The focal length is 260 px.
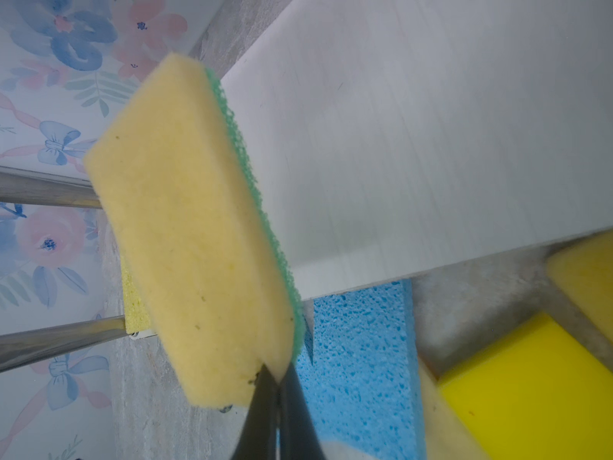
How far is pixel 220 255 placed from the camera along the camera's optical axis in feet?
0.29

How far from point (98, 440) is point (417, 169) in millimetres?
748

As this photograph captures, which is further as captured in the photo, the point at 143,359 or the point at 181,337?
the point at 143,359

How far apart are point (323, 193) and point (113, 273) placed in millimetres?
542

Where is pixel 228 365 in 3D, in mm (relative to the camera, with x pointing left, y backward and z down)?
(30, -95, 48)

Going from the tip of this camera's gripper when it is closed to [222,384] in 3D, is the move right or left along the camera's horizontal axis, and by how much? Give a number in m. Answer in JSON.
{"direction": "left", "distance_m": 0.022}

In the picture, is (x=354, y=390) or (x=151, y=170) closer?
(x=151, y=170)

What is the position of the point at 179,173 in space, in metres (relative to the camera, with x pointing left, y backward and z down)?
(0.046, -0.088, -0.019)

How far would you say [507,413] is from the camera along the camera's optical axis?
0.491ft

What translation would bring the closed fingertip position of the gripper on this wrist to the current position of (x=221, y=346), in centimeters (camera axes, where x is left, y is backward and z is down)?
(2.1, -0.1, -0.9)

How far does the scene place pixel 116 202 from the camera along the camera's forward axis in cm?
10.4

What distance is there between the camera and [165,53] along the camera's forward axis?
395 millimetres

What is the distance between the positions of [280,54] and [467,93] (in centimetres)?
13.2

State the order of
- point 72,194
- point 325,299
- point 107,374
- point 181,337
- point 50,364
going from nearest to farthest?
point 181,337 → point 325,299 → point 72,194 → point 50,364 → point 107,374

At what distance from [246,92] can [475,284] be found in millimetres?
217

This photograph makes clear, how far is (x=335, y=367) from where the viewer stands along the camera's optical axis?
0.640 ft

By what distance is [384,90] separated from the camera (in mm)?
152

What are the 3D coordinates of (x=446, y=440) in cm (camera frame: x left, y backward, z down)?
(-8.4, -16.6, 11.9)

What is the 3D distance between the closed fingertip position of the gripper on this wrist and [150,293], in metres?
0.06

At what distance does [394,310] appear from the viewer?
176 mm

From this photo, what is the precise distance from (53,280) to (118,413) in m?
0.31

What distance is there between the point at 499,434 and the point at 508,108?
0.16 meters

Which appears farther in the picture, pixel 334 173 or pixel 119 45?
pixel 119 45

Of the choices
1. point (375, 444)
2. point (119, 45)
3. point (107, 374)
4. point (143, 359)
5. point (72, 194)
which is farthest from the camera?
point (107, 374)

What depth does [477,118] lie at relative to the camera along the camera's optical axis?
12.9cm

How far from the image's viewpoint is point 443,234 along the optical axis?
5.28 inches

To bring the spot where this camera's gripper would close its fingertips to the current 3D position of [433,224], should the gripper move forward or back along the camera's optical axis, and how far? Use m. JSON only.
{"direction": "forward", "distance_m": 0.043}
